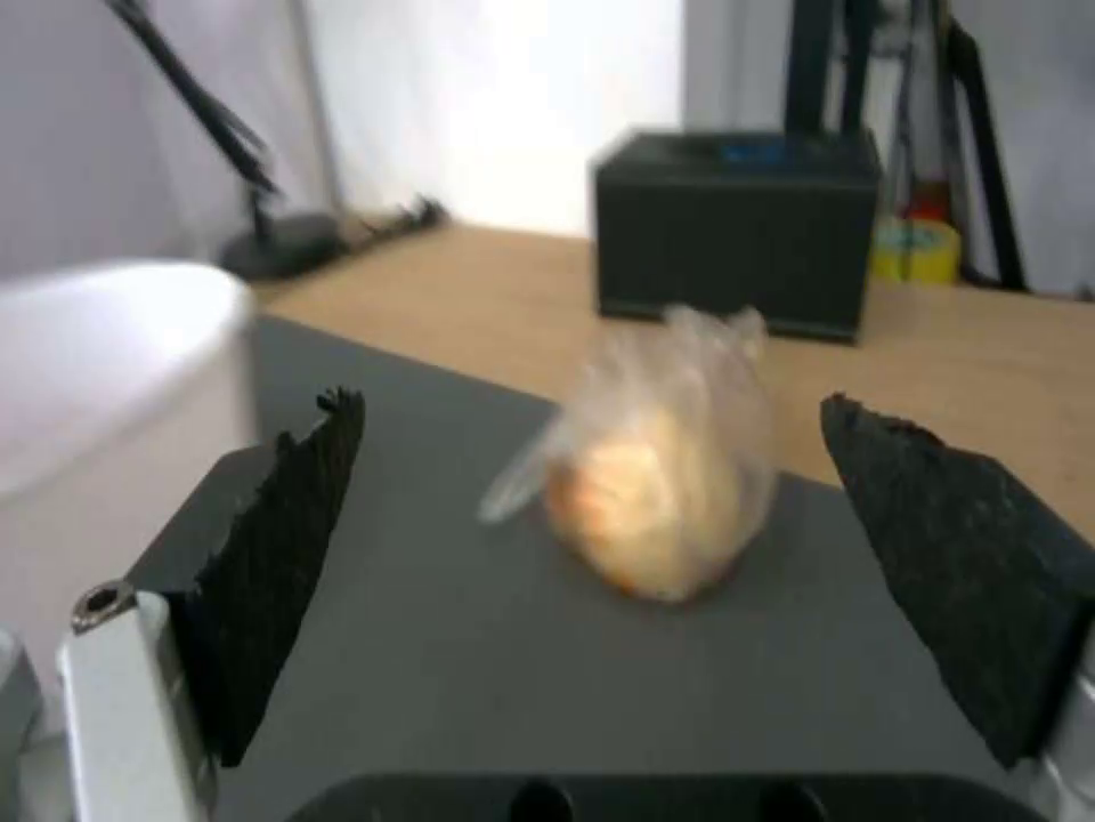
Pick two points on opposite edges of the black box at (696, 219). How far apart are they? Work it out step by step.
True span ≈ 19.5 cm
Edges: (593, 208), (871, 240)
Span in the image = √((871 - 593)² + (240 - 208)²) = 280 px
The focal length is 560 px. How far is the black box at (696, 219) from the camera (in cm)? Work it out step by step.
Distance from the camera = focal length · true span / span in the image = 560 · 19.5 / 280 = 39.0 cm
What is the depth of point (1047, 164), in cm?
210.0
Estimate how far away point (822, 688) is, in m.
0.222
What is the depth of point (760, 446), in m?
0.255
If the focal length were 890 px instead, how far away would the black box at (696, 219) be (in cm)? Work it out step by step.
Distance from the camera = focal length · true span / span in the image = 890 · 19.5 / 280 = 62.0 cm
